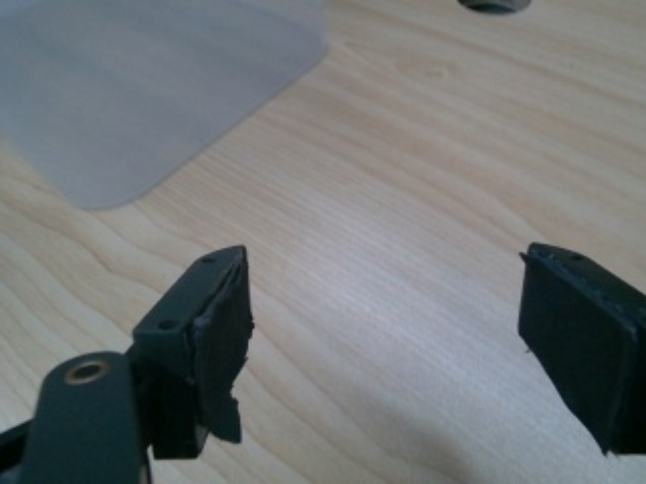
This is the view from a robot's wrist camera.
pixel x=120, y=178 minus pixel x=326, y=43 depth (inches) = -2.0
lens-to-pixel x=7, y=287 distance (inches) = 7.4
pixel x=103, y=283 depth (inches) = 7.3
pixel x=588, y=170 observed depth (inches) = 7.5
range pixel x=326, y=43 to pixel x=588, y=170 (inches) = 6.6
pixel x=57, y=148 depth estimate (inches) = 9.3
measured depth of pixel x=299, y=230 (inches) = 7.4
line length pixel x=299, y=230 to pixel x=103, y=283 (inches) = 3.3
